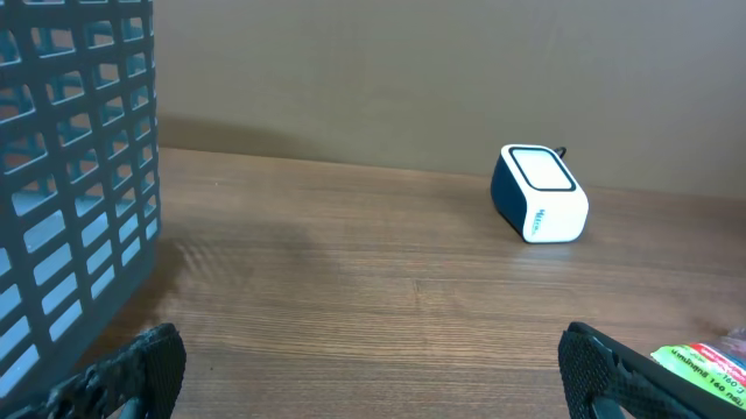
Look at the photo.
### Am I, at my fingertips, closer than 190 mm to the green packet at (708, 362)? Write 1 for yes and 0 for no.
0

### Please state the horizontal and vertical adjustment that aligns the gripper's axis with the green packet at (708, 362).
right: 273 mm / down: 175 mm

